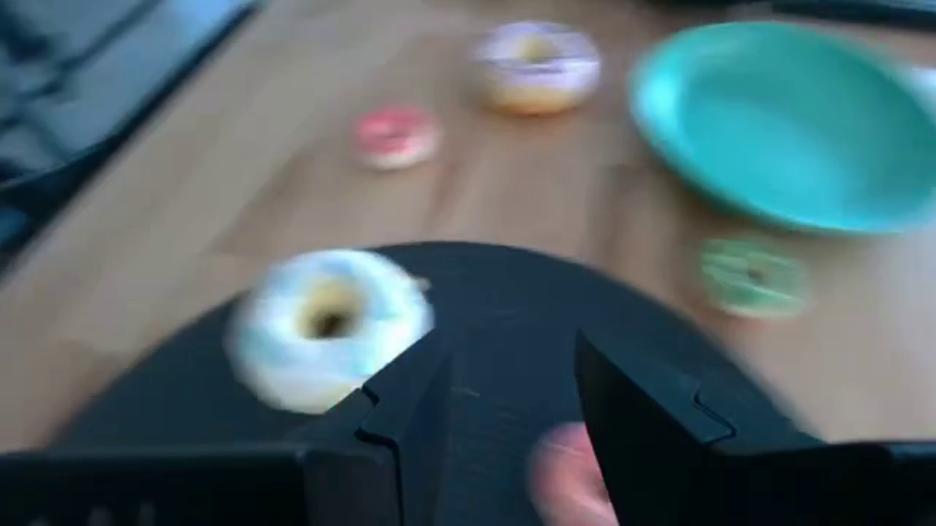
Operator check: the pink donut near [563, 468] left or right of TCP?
The answer is right.
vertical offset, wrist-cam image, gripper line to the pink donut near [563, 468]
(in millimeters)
You need 74 mm down.
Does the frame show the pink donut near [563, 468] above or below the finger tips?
In the frame, the pink donut near [563, 468] is below the finger tips.
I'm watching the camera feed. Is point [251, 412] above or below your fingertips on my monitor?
In the camera image, point [251, 412] is below the fingertips.
